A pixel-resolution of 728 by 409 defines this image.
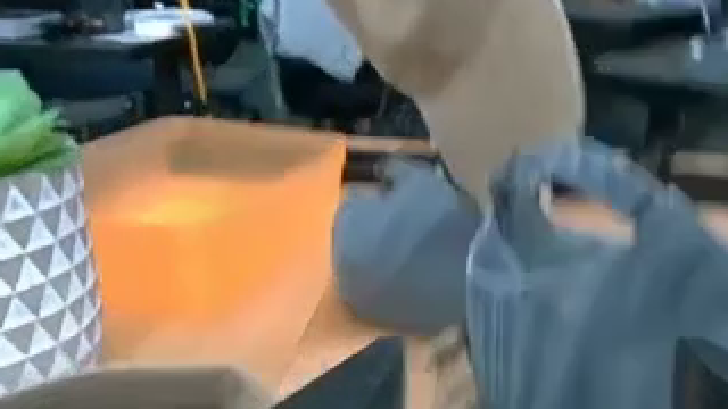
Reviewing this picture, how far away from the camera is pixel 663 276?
249 millimetres

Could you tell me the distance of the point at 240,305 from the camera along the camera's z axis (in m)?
0.53

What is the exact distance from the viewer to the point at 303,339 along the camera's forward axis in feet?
1.57

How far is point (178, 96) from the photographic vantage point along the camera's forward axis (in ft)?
8.98

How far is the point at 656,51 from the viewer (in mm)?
1367

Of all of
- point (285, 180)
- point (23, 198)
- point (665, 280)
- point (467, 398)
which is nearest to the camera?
point (665, 280)

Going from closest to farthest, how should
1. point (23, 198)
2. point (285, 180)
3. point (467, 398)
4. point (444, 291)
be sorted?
point (467, 398) < point (23, 198) < point (444, 291) < point (285, 180)

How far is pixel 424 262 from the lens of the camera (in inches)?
17.77

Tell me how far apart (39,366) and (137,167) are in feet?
1.21

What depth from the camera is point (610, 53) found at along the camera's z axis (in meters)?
1.32

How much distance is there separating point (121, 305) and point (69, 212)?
12.8 centimetres

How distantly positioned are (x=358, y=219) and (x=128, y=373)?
24.3 centimetres

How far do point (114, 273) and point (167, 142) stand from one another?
30.0 cm

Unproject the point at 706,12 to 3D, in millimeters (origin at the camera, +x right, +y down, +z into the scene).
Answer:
(746, -421, 1533)

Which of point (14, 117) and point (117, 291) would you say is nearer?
point (14, 117)

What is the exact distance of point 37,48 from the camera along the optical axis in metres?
2.38

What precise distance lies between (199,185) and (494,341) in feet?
1.83

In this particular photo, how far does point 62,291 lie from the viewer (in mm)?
404

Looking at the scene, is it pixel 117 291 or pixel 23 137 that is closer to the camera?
pixel 23 137

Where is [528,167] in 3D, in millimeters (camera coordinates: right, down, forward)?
(65, -15, 283)

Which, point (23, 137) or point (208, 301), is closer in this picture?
point (23, 137)

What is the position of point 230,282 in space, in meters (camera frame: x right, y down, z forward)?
(-0.090, 0.055, 0.530)

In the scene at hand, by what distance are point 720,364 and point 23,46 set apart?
2545 millimetres
